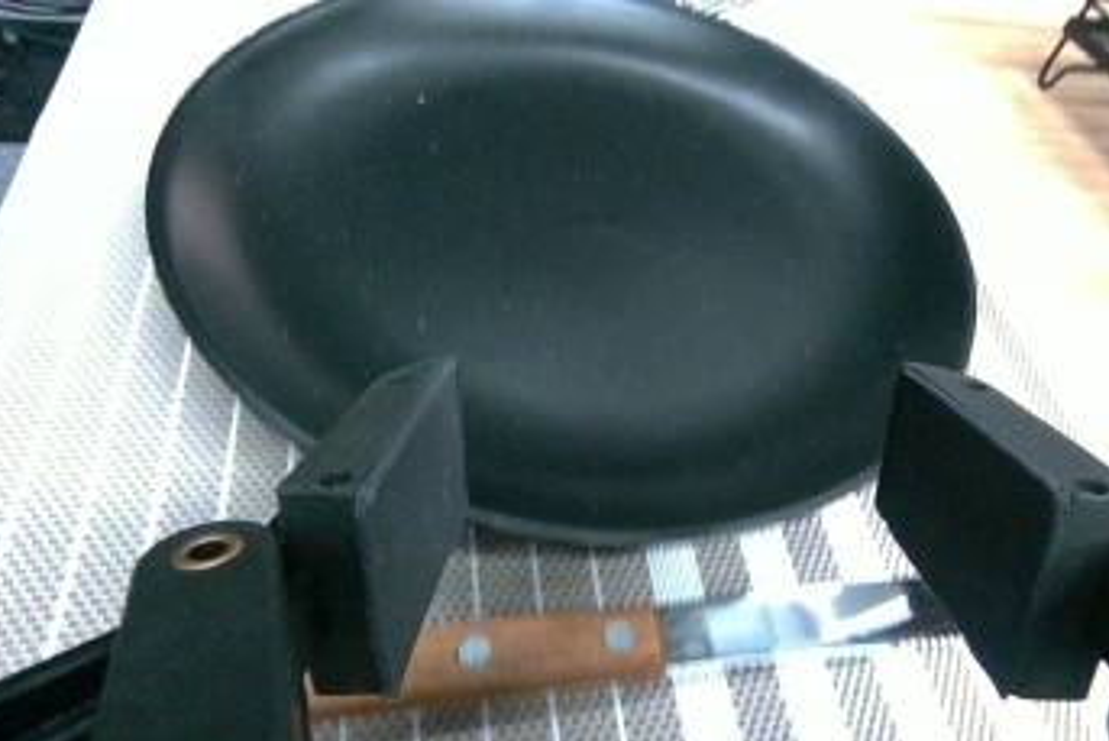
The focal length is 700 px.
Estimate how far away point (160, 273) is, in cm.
14.2
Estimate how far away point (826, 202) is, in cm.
22.6
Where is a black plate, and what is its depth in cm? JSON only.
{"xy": [557, 189], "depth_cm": 21.2}
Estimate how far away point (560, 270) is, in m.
0.193
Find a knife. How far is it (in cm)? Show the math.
Position in the image: (499, 655)
Opposite edges: (624, 611), (633, 678)
Size in the image = sqrt((633 - 624)**2 + (678 - 611)**2) = 68 px
Actual size ~ 1.2 cm
Depth = focal length * actual size / size in the image = 700 * 1.2 / 68 = 12.4 cm
